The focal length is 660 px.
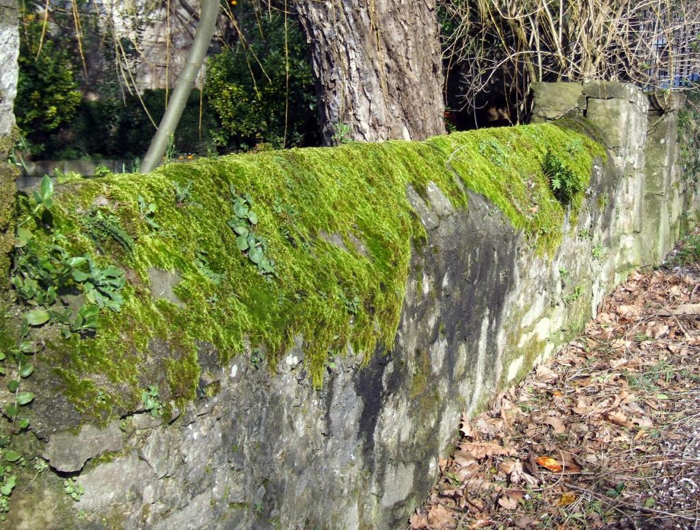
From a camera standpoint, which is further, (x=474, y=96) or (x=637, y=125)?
(x=474, y=96)

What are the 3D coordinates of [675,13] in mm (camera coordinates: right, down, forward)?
(3822, -2956, 7742)

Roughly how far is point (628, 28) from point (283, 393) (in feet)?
21.7

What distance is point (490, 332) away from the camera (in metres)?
3.82

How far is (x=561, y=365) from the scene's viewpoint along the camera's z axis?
4.73m

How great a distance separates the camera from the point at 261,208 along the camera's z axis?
2.35 m

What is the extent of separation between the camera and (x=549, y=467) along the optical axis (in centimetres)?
351

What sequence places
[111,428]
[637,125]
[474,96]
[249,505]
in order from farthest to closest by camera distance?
[474,96], [637,125], [249,505], [111,428]

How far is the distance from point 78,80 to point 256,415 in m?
10.2

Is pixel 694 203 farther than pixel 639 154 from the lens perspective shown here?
Yes

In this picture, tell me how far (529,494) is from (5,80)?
293 centimetres

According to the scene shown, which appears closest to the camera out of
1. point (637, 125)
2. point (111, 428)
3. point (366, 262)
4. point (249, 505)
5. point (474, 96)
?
point (111, 428)

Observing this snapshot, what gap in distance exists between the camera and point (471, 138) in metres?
3.98

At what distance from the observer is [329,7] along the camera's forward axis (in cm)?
514

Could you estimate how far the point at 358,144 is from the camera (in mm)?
3148

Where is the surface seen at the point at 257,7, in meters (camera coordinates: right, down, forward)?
(-0.48, -1.35, 3.45)

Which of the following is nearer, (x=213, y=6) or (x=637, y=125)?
(x=213, y=6)

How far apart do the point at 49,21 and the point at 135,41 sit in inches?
338

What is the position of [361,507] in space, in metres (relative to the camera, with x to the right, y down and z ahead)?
(0.05, 1.02, 2.76)

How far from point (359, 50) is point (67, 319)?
13.6 ft

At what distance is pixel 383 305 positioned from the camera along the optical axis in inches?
105

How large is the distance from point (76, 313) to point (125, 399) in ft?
0.83

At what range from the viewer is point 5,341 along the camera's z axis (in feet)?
5.02
